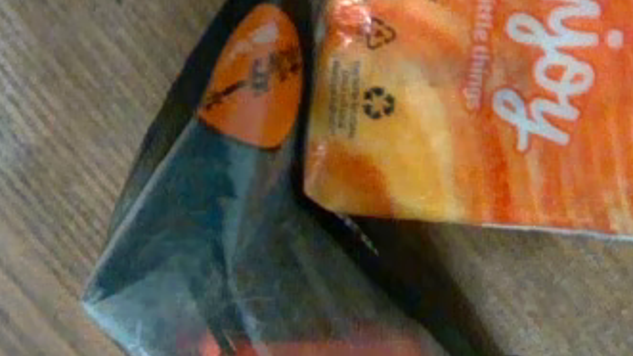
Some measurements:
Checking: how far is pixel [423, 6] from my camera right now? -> approx. 0.080 m
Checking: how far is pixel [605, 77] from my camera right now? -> approx. 0.078 m
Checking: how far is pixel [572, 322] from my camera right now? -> approx. 0.115 m
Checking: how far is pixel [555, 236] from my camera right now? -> approx. 0.114 m
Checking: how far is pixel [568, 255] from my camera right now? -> approx. 0.114 m
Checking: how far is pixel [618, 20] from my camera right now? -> approx. 0.077 m
